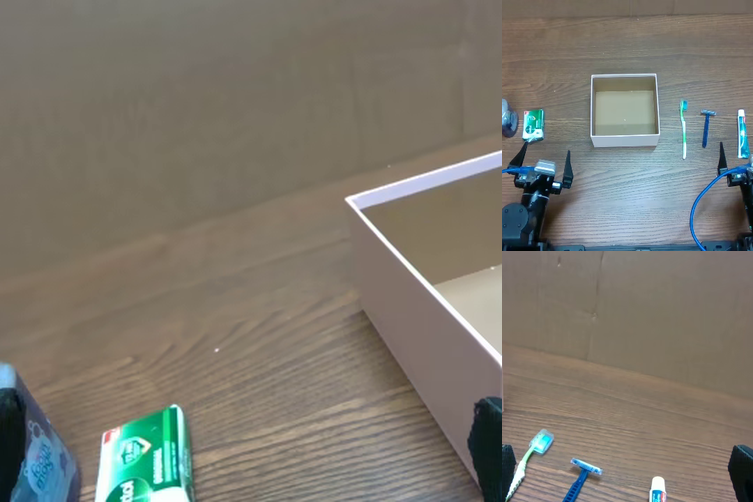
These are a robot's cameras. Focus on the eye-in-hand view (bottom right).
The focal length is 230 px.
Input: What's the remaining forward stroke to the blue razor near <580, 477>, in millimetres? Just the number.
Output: 136
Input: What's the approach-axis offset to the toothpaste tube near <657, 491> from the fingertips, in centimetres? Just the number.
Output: 12.2
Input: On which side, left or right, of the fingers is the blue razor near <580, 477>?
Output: left
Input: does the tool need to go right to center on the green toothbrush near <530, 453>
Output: No.
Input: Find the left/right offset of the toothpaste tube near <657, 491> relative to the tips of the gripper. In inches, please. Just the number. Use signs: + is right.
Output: 1.9
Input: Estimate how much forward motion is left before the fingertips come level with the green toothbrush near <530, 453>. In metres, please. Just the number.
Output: 0.161
